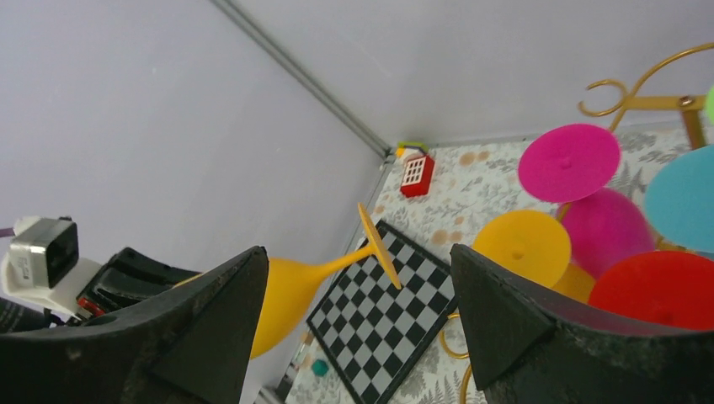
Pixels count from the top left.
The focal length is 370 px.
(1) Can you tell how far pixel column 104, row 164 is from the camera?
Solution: 68.1 cm
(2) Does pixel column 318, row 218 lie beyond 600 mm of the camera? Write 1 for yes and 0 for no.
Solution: 1
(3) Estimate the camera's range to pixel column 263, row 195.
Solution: 88.6 cm
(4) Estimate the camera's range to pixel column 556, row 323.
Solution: 6.9 cm
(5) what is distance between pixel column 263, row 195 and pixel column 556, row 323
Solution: 86.3 cm
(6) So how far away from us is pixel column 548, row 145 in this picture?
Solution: 30.9 cm
